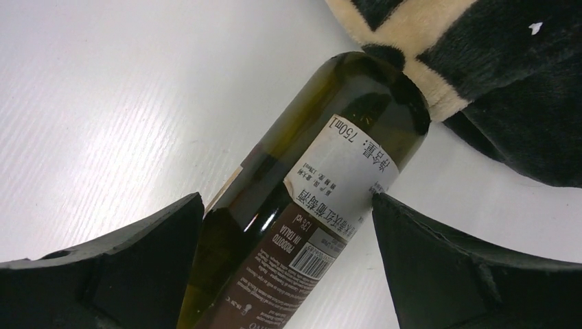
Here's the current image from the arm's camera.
**Is the barcode located at a straight-line distance of at most 16mm from the gripper's fingertips? Answer yes or no.**
no

**In this gripper-camera shot, is the brown label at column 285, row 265 positioned more than 60mm from the fingertips, measured point to point? Answer yes or no.**
no

**Is the direct distance between the wine bottle and the gripper's fingertips at most 30mm? Answer yes or no.**
yes

